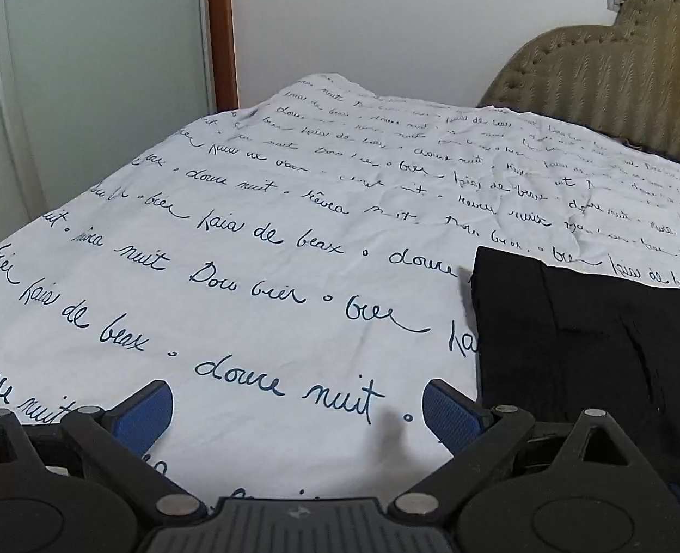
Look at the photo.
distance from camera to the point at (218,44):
981mm.
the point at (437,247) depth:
292mm.
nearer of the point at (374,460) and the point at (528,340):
The point at (374,460).
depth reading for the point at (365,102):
658mm.
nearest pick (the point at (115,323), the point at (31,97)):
The point at (115,323).
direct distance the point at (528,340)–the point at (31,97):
777mm.
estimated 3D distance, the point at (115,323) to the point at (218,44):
1060mm.
